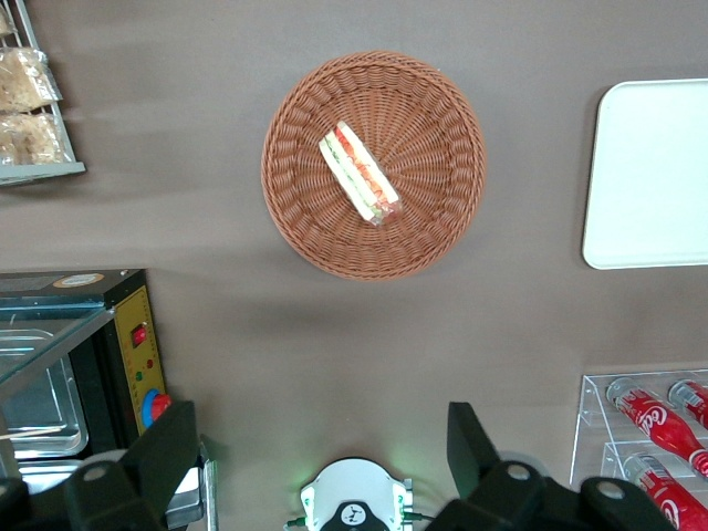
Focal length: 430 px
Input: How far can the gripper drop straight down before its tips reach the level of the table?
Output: ~19.0 inches
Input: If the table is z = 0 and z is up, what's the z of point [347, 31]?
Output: ~0.0 inches
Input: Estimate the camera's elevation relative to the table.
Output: ~24.6 inches
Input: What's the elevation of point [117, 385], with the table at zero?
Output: ~5.0 inches
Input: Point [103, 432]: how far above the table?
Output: ~5.5 inches
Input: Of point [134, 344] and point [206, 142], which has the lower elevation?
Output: Point [206, 142]
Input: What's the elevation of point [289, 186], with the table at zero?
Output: ~0.8 inches
